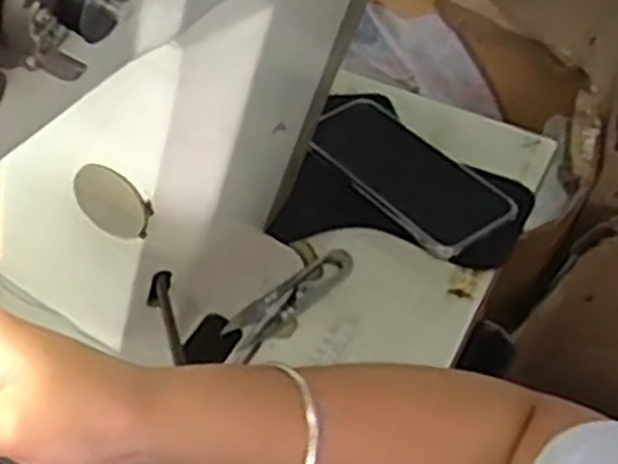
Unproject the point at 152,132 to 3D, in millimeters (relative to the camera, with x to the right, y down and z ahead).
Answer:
(-75, -47, 387)

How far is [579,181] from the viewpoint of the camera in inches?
39.12

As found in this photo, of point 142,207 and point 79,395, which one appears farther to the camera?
point 142,207

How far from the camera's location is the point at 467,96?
4.495ft

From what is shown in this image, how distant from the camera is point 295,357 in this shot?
565 millimetres

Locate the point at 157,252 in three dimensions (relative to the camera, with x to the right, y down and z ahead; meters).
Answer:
(-0.085, 0.011, 0.455)

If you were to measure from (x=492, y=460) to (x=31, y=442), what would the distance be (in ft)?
0.74

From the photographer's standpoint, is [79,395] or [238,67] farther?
[238,67]

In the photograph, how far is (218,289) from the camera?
23.20 inches

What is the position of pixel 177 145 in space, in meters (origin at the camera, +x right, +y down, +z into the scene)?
(-0.064, -0.042, 0.393)

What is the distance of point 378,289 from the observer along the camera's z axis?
616mm

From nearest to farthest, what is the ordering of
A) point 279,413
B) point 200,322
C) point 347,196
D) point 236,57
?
point 236,57, point 279,413, point 200,322, point 347,196

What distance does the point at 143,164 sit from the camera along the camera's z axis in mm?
404

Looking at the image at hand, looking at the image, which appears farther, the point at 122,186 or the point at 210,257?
the point at 210,257

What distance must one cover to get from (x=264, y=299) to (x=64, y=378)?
10.96 inches

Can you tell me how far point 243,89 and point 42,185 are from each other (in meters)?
0.15

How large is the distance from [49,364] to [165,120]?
0.408 feet

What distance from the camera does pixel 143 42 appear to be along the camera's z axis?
0.26 metres

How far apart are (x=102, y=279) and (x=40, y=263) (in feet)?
0.16

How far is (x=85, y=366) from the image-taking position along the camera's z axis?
336 millimetres

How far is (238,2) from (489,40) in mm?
1047

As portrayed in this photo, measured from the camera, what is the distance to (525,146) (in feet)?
2.45

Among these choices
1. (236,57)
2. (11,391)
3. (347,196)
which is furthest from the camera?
(347,196)
